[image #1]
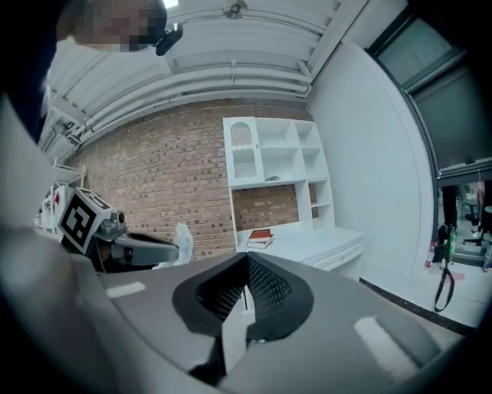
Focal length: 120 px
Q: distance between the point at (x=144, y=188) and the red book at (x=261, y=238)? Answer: 140.8 cm
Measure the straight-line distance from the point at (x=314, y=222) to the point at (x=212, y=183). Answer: 120.3 cm
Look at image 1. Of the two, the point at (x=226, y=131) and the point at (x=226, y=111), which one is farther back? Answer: the point at (x=226, y=111)
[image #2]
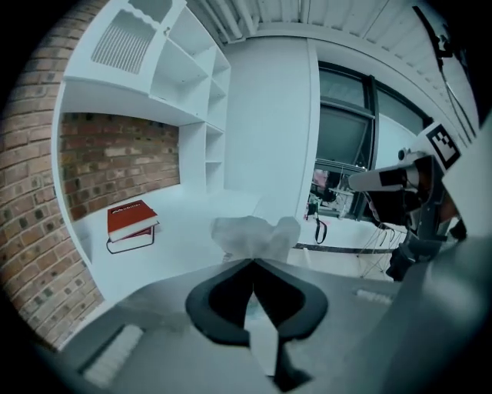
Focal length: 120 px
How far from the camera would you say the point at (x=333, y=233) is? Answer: 121.3 cm
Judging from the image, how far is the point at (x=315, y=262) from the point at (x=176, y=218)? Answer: 142.7 cm
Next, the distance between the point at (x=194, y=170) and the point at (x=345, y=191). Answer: 187.8 cm
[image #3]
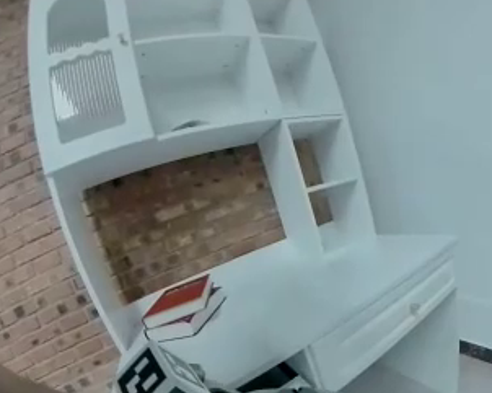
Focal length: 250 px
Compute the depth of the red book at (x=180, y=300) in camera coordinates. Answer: 62.0 cm
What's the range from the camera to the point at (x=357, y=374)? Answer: 39.0 cm
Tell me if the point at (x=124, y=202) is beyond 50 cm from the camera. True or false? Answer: true
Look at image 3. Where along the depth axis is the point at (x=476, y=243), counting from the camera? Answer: 72.7 cm
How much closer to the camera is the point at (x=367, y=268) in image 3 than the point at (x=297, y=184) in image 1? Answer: 56.7 cm
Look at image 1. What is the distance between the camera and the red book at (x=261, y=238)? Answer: 84.8 cm
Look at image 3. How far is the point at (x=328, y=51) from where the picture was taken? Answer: 127.8 cm
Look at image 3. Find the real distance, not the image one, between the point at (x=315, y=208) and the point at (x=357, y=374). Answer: 83.7 cm
